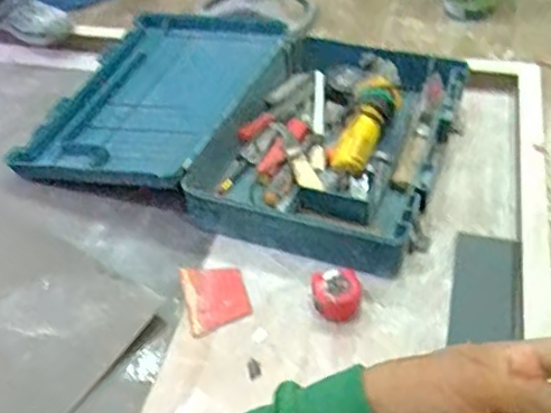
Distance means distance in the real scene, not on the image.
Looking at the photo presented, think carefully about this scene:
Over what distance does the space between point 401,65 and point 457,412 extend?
0.895m

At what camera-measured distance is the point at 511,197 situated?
106.1cm

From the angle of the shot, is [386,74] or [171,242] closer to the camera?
[171,242]

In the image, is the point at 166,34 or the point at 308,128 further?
the point at 166,34

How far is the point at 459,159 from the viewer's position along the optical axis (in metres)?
1.146

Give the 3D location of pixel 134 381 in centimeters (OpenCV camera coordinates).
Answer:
(-17.3, 21.5, 81.7)

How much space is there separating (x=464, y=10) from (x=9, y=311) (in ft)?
5.861

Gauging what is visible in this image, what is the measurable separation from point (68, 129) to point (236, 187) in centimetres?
33.2

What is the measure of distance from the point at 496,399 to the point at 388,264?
1.827ft

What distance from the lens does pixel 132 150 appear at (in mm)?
1087

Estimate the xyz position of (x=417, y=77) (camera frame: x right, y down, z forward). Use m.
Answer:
(0.251, -0.228, 1.186)

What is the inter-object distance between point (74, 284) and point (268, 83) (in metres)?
0.522

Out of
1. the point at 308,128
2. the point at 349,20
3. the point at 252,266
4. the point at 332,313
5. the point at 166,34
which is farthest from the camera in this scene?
the point at 349,20

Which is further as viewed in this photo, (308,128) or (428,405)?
(308,128)

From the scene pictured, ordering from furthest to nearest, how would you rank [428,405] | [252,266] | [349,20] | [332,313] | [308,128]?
[349,20] > [308,128] > [252,266] > [332,313] > [428,405]

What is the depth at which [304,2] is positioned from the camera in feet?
7.523

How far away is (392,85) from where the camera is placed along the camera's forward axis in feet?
3.829

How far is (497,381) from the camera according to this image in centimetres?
37.8

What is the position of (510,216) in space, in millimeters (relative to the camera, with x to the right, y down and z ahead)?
(363, 16, 1033)

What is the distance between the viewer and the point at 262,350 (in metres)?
0.864

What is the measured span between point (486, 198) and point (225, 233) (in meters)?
0.417

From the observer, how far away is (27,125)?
127.3 cm

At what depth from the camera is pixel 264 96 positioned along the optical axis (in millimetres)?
1201
